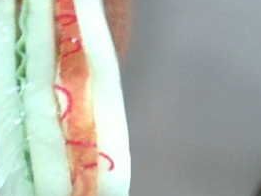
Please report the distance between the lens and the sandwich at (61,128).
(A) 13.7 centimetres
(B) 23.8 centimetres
A
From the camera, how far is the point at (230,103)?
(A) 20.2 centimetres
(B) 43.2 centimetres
B
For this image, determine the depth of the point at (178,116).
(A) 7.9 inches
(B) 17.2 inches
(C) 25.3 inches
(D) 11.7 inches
B
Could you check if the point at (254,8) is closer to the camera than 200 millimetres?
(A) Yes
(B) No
B
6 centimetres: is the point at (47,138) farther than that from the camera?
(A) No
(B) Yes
B
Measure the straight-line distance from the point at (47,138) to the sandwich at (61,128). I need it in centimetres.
0.6 centimetres
